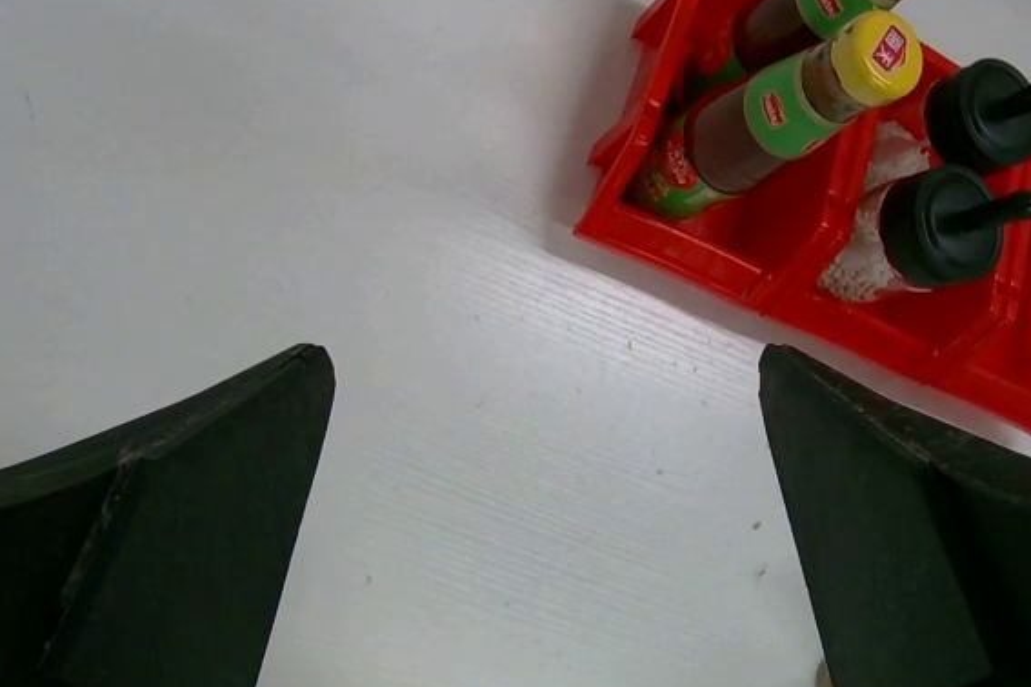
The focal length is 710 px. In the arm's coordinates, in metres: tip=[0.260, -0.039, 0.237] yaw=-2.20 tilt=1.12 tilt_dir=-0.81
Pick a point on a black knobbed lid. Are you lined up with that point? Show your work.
Black knobbed lid: pixel (986, 120)
Where the gripper would land if it went straight down: (411, 399)
Offset right in the picture ≈ 0.285 m
Offset up in the picture ≈ 0.144 m
Picture right, in the arm's axes = (cos(yaw), sin(yaw)) = (cos(-2.20), sin(-2.20)) = (-0.589, -0.808)
Picture up, in the arm's axes = (-sin(yaw), cos(yaw)) = (0.808, -0.589)
Move = offset right × picture right + offset up × picture up = 0.285 × (-0.589, -0.808) + 0.144 × (0.808, -0.589) = (-0.052, -0.315) m
Target = tip + move = (0.260, -0.039) + (-0.052, -0.315) = (0.208, -0.354) m
Length of the move = √((-0.052)² + (-0.315)²) = 0.319 m
Lined up (within 0.02 m)? 0.319 ≥ 0.02, so no
